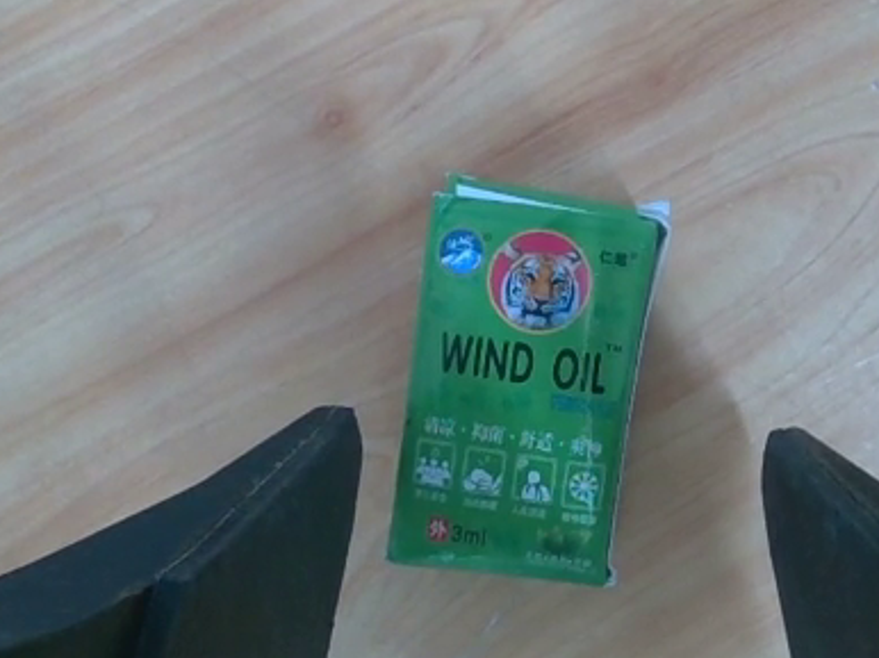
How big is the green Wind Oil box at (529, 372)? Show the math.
Real size: about 5.7 cm
Edge pixels: (504, 571), (553, 194)
Size in the image = sqrt((553 - 504)^2 + (571 - 194)^2) = 380 px
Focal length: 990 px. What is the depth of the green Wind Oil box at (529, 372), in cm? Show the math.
Depth = focal length * real size / size in the image = 990 * 5.7 / 380 = 14.8 cm
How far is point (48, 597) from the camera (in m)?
0.08
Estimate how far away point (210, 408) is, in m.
0.17
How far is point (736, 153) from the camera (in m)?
0.16
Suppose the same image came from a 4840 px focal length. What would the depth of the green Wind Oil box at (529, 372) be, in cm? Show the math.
Depth = focal length * real size / size in the image = 4840 * 5.7 / 380 = 72.6 cm
